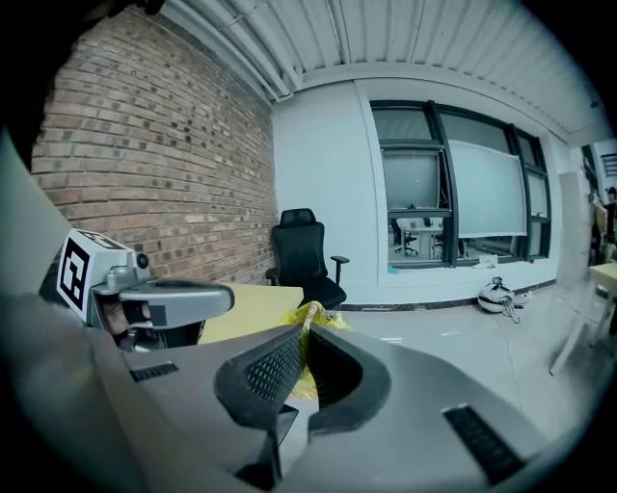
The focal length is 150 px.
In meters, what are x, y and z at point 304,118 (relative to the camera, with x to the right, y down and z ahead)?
(-0.058, -1.504, 1.301)

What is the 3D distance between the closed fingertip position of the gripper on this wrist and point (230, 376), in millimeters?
69

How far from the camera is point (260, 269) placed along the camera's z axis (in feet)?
4.122

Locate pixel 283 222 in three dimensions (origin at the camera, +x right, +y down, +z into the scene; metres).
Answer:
(-0.245, -0.279, 1.372)

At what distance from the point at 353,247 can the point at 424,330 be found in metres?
1.057

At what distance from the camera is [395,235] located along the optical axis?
5.462 ft

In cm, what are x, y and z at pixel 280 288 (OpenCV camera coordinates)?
(-11.3, 14.2, 54.6)

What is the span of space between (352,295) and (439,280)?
3.250 ft

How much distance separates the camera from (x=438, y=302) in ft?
4.088

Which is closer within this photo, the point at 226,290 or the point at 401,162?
the point at 226,290

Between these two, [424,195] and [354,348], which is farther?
[424,195]

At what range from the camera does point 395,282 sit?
4.545ft

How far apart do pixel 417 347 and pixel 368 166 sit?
1673mm

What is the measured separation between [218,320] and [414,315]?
1.714m

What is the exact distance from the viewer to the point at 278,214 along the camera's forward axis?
1.583 metres

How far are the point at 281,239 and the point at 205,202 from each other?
752 millimetres

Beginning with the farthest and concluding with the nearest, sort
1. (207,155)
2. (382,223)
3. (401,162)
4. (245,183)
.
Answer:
(401,162) > (382,223) > (245,183) > (207,155)

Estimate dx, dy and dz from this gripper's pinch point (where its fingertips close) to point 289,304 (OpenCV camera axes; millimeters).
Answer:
(-52, 106, 314)

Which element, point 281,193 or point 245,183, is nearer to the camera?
point 245,183

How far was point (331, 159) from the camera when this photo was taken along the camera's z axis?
132.8 centimetres

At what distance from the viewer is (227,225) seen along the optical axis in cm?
89.8

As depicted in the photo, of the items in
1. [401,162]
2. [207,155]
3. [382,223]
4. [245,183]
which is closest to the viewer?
[207,155]

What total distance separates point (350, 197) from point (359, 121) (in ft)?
2.791

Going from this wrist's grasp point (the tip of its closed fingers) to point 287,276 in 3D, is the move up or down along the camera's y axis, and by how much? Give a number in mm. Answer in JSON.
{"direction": "down", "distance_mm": 186}

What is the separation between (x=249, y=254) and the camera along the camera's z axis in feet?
3.666

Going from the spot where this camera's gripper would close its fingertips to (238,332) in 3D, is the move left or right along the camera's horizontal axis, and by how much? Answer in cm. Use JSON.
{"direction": "left", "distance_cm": 15.9}

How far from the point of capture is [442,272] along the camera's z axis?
136.4 centimetres
